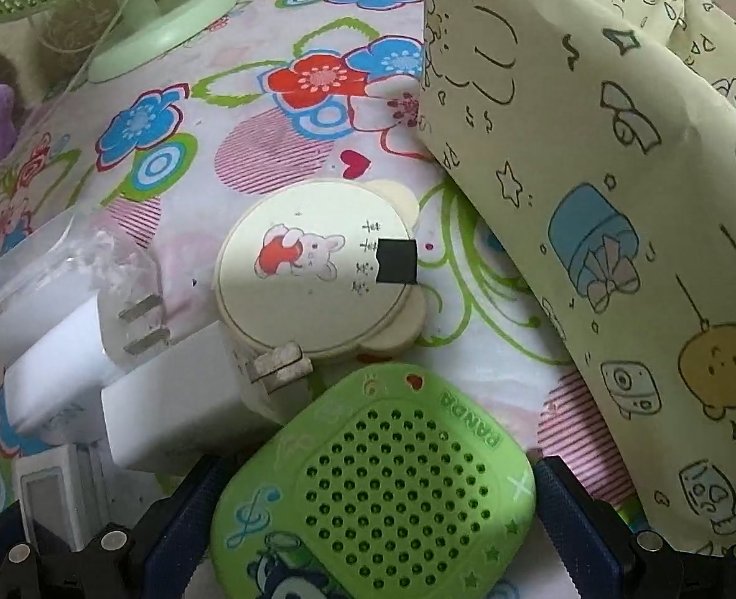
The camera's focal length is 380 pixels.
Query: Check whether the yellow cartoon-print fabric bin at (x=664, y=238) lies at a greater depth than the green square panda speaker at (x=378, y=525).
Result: No
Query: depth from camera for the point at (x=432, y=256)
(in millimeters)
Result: Around 141 mm
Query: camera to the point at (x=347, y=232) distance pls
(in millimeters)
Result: Around 138 mm
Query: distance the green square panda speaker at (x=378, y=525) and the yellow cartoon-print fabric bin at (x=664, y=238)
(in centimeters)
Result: Around 9.5 cm
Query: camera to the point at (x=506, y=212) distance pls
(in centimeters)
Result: Around 11.9 cm
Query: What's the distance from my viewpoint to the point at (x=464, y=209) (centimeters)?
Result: Around 14.9 cm
